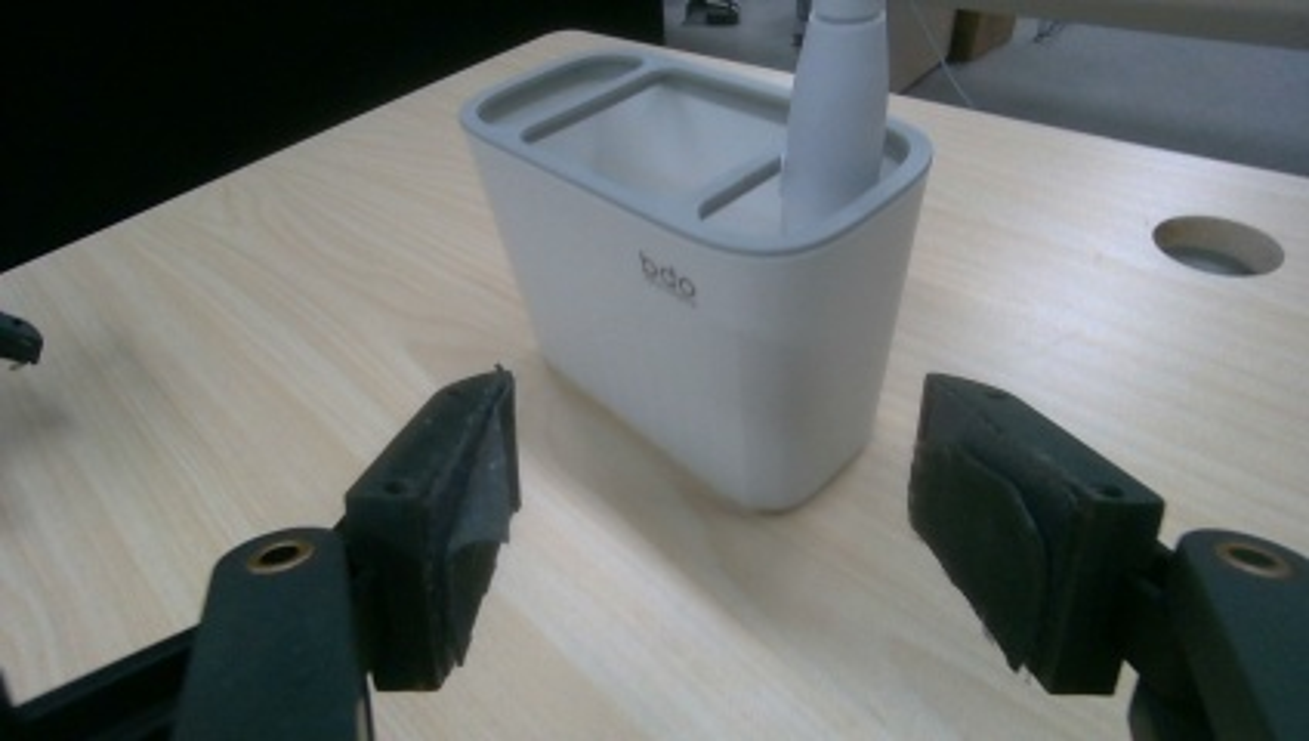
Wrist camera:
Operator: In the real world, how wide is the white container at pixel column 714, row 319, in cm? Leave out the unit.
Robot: 13.7
